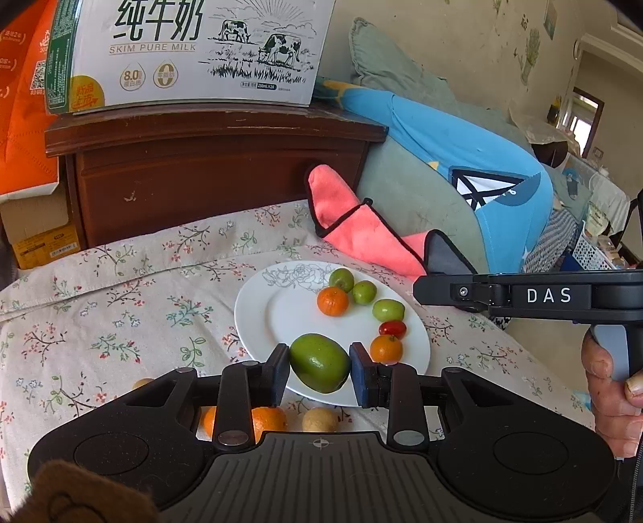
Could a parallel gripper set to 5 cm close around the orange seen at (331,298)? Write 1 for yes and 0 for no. 1
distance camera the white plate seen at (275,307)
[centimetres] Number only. 30.9
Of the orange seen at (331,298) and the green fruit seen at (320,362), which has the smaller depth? green fruit
